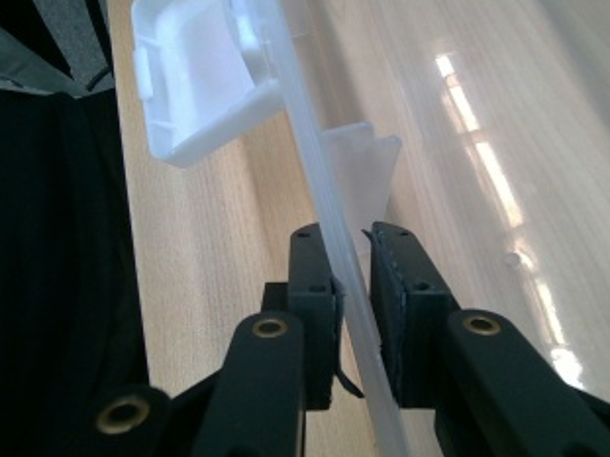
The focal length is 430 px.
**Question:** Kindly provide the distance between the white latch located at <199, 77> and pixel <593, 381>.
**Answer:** 0.179 meters

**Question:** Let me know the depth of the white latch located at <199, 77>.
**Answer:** 0.134 meters

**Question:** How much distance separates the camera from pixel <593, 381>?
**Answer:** 0.158 meters

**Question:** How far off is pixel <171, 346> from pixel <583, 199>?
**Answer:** 0.186 meters

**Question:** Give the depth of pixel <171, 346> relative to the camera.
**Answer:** 0.178 meters

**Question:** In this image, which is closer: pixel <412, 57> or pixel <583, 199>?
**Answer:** Pixel <583, 199>

